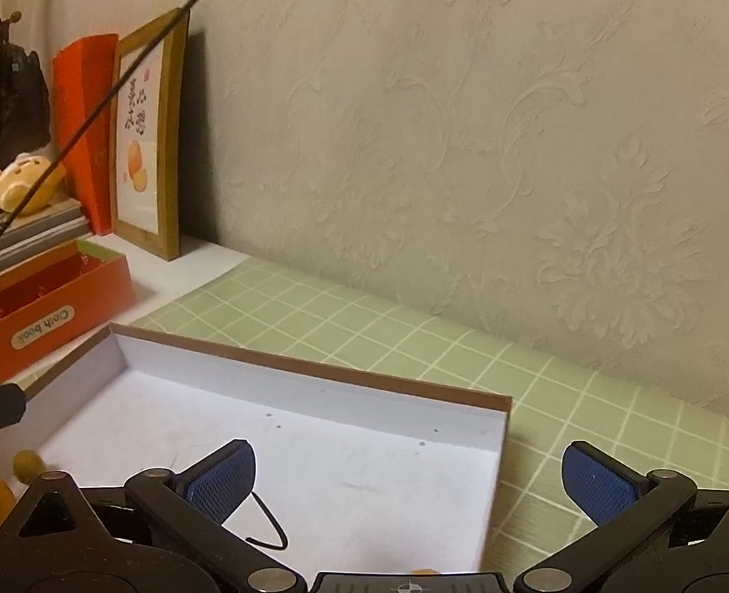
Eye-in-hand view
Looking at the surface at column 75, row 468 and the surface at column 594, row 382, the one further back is the surface at column 594, row 382.
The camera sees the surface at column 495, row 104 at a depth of 34.8 centimeters.
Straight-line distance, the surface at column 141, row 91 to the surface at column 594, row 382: 69.6 centimeters.
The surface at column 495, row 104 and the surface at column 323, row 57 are 19.5 centimeters apart.
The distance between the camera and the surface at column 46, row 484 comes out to 7.3 centimeters.
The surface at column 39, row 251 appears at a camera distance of 70.5 centimeters.
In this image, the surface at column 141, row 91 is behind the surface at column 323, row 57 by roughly 16.6 centimeters.
